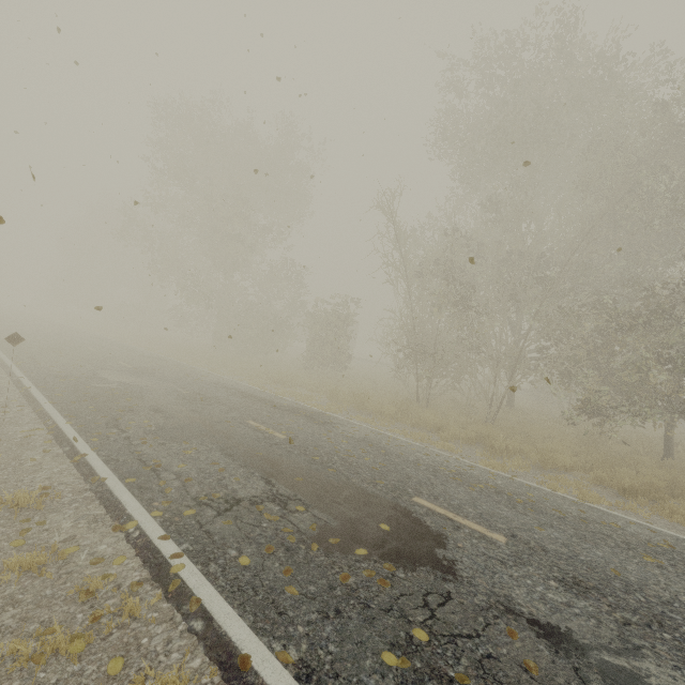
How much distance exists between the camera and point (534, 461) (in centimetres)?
1010

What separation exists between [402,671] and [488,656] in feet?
2.76

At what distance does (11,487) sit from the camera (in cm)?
497

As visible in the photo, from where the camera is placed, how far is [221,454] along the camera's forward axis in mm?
6699

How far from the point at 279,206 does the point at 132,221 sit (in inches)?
426

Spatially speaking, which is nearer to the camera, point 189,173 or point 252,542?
point 252,542

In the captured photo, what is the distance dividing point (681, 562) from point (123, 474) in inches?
345

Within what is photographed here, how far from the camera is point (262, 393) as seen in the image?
45.0 feet

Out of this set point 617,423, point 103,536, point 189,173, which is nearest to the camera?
point 103,536

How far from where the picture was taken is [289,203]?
2722 centimetres

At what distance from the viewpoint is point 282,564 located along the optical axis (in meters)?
3.89

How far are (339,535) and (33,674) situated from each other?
303 centimetres

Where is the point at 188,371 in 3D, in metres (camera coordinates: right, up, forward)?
(-7.14, -1.37, 15.92)

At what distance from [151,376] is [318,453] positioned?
905 cm

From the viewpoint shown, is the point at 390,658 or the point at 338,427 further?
the point at 338,427

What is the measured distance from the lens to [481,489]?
6.89 m

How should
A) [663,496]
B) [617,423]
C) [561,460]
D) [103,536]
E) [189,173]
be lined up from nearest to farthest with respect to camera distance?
[103,536]
[663,496]
[561,460]
[617,423]
[189,173]

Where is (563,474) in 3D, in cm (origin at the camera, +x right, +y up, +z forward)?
(566, -339, 877)

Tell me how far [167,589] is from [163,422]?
17.4 feet

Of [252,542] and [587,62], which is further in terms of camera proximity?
[587,62]

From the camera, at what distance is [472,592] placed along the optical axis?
382 centimetres

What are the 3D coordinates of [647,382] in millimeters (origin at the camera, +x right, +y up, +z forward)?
(9398, -1239, 10570)
